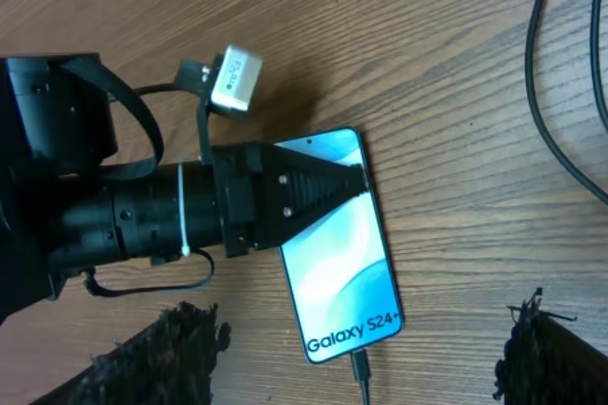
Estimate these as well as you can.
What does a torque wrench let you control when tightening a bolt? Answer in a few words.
How much turning force is applied
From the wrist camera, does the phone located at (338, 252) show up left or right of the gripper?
left
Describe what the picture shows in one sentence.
A black robot arm reaches its gripper over a Galaxy S24+ phone that lies plugged into a cable on a wooden table.
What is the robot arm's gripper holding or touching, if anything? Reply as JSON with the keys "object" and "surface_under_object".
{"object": "phone", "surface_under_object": "wooden table"}
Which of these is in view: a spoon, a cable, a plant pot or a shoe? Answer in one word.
Cable
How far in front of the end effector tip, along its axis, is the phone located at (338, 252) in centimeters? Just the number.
19.5
